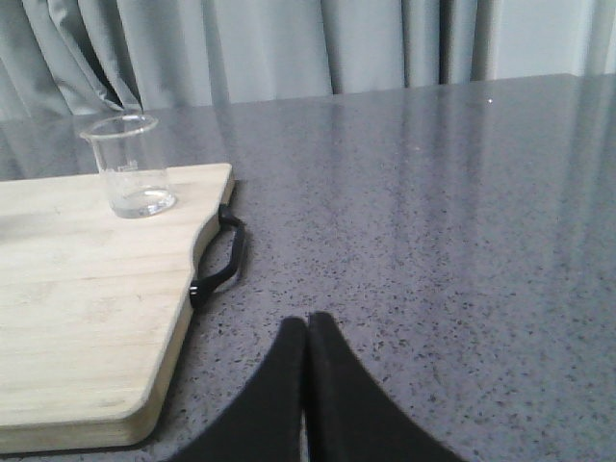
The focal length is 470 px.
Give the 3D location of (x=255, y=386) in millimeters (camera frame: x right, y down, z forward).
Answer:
(-10, 29, 82)

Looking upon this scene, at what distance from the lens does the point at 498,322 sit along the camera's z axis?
0.748 feet

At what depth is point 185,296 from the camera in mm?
240

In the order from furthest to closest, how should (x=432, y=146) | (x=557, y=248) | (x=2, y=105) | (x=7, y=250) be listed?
1. (x=2, y=105)
2. (x=432, y=146)
3. (x=7, y=250)
4. (x=557, y=248)

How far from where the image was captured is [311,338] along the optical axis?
0.328 ft

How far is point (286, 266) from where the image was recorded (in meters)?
0.291

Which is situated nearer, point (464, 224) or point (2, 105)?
point (464, 224)

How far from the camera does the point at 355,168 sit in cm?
43.2

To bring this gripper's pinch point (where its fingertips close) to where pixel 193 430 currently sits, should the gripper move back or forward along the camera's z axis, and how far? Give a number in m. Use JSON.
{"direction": "forward", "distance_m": 0.070}

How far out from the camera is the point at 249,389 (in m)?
0.081

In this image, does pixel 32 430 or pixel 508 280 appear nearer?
pixel 32 430

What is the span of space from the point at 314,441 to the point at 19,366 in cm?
16.3

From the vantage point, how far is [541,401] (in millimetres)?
185

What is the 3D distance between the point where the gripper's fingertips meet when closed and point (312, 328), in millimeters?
14

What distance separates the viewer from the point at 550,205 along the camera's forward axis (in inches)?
13.12

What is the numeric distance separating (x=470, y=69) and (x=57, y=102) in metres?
0.632

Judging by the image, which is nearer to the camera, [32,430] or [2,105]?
[32,430]

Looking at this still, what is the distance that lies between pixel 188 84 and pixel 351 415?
0.725m

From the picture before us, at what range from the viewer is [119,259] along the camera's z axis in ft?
0.917

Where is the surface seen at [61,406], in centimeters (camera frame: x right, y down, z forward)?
(-9.3, 6.9, 17.7)

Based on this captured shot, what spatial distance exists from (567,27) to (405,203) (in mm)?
501

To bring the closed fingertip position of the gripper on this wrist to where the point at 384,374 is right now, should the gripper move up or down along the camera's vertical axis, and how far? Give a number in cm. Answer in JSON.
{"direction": "down", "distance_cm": 3.4}

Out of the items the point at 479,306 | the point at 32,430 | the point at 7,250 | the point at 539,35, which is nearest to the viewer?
the point at 32,430

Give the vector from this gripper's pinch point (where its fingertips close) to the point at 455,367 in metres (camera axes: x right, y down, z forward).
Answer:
(0.061, 0.031, 0.087)

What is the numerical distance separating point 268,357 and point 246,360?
0.134 meters

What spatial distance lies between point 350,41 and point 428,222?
1.486 feet

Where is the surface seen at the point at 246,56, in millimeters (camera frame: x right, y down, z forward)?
(-96, -244, 703)
